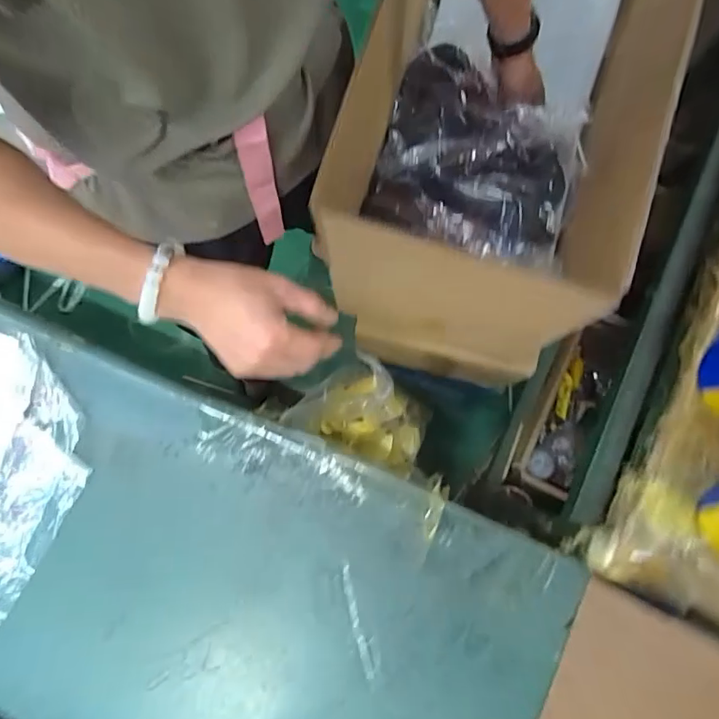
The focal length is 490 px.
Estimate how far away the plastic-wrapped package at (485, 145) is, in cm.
70.2
